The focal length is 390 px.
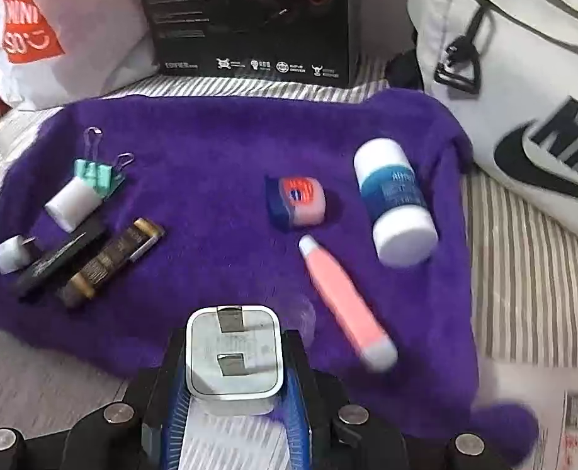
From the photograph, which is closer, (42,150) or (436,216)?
(436,216)

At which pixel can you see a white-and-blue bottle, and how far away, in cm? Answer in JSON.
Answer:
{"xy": [396, 204], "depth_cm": 20.6}

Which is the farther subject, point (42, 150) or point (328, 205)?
point (42, 150)

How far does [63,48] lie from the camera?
1.002 ft

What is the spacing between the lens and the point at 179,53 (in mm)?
370

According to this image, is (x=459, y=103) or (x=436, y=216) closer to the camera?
(x=436, y=216)

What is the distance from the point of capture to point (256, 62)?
14.16 inches

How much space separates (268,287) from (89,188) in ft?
0.48

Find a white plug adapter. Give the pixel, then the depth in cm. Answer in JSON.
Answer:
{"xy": [233, 358], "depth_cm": 9.6}

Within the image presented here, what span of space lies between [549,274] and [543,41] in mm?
147

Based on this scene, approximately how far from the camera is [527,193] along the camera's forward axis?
0.782 ft

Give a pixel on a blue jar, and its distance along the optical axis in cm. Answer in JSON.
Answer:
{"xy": [298, 198], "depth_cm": 23.3}

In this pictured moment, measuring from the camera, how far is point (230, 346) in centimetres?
9.9

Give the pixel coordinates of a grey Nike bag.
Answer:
(575,116)

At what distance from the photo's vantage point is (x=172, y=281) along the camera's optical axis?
22.3 centimetres

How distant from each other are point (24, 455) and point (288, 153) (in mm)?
260

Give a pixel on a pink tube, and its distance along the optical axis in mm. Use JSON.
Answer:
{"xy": [345, 305], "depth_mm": 196}

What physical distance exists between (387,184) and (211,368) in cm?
15.7

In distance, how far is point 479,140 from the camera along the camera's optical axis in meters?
0.24

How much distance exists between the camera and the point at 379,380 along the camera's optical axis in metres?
0.18

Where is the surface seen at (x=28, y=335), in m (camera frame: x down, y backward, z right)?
(0.061, -0.188, -0.155)

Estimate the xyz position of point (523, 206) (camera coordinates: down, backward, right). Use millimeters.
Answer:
(-21, -253, 177)
